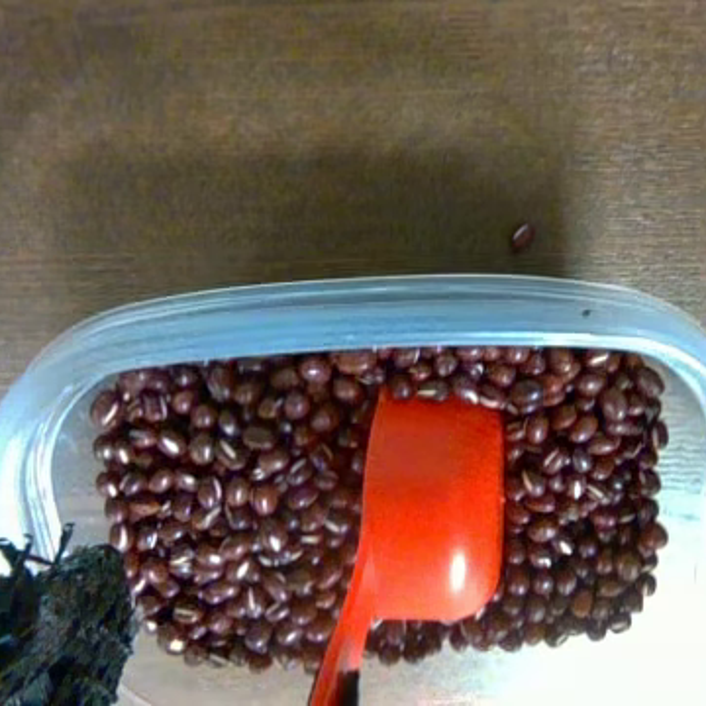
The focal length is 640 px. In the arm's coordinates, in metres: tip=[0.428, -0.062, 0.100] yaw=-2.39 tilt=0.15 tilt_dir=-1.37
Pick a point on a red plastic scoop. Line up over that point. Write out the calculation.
Red plastic scoop: at (430, 540)
Spot straight below the gripper: (427, 448)
Gap right in the image ≈ 0.001 m
Gap up in the image ≈ -0.018 m
Image right, in the arm's axes = (cos(yaw), sin(yaw)) = (cos(-2.39), sin(-2.39)) = (-0.731, -0.683)
Image up, in the arm's axes = (-sin(yaw), cos(yaw)) = (0.683, -0.731)
Move = gap right × image right + gap up × image up = 0.001 × (-0.731, -0.683) + (-0.018) × (0.683, -0.731) = (-0.013, 0.012) m
Target = tip + move = (0.428, -0.062) + (-0.013, 0.012) = (0.415, -0.050) m
Distance to move = √((-0.013)² + 0.012²) = 0.018 m
Lined up already (within 0.02 m)? 0.018 < 0.02, so yes
